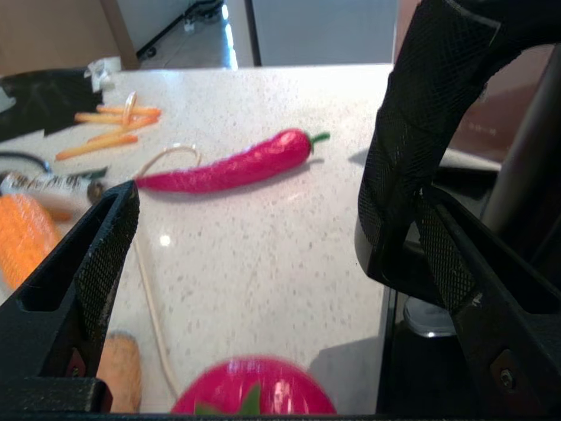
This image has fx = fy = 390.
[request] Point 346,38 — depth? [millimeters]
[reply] around 1624 mm
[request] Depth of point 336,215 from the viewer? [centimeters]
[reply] around 30.5 cm
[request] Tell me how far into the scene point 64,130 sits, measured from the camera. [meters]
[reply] around 0.451 m
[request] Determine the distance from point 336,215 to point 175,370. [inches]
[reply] around 6.4 in
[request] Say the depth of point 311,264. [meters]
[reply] around 0.271 m
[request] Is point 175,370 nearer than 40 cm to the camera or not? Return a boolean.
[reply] true
